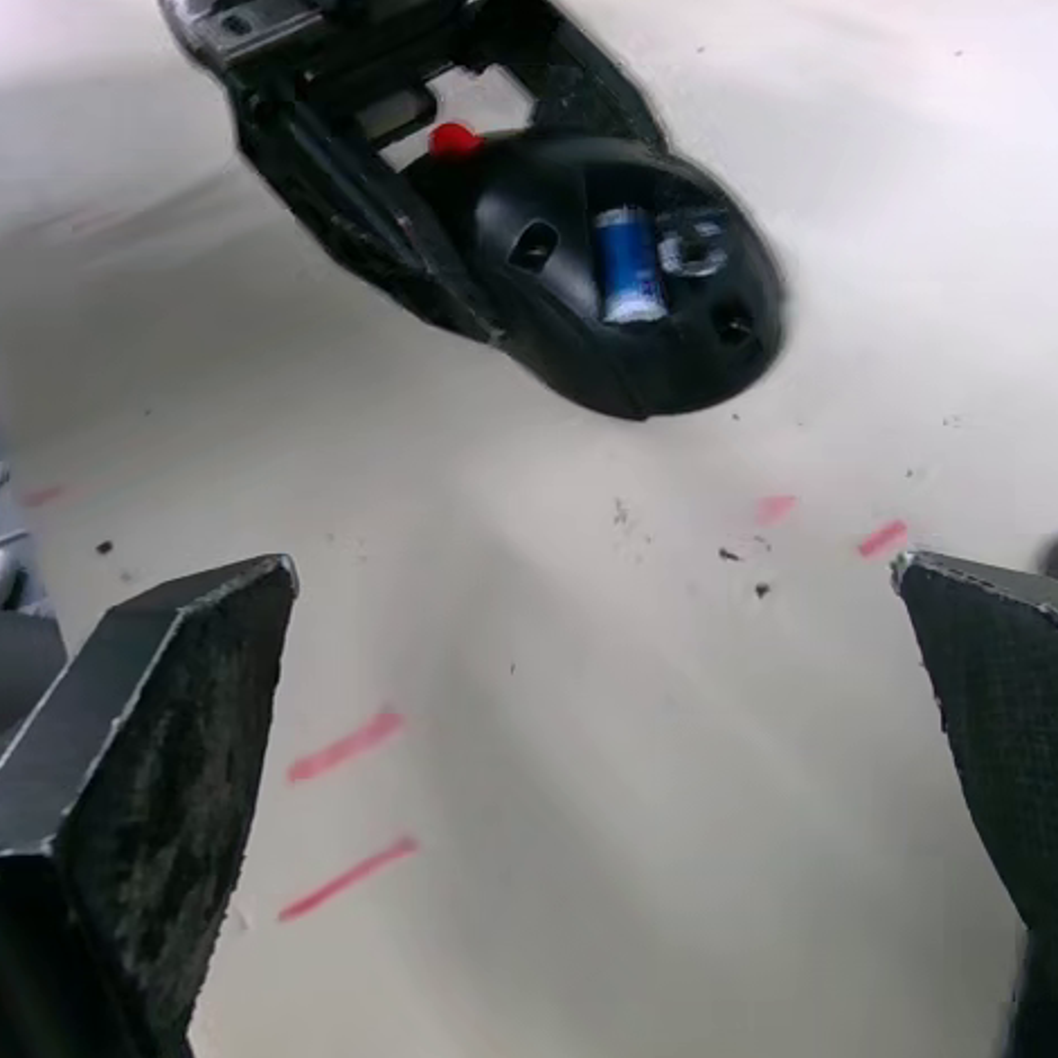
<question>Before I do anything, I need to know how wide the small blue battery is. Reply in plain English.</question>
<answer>Around 12mm, I'd say.</answer>
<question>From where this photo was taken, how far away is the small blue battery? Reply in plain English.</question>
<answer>Looks like 177mm.</answer>
